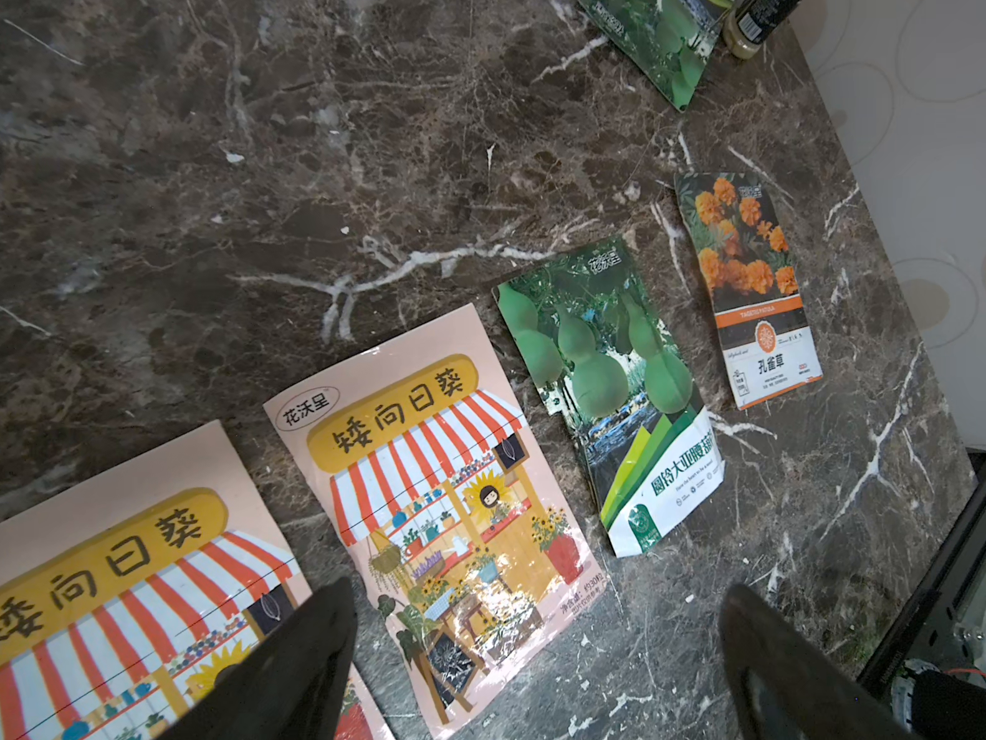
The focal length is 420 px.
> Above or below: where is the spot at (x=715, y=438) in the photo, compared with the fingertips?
above
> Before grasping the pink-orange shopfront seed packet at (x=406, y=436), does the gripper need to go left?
yes
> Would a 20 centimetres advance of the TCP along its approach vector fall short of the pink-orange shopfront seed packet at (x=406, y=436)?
no
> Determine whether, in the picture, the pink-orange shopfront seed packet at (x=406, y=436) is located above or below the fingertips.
above
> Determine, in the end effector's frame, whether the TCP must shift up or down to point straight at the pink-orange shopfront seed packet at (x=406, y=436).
down
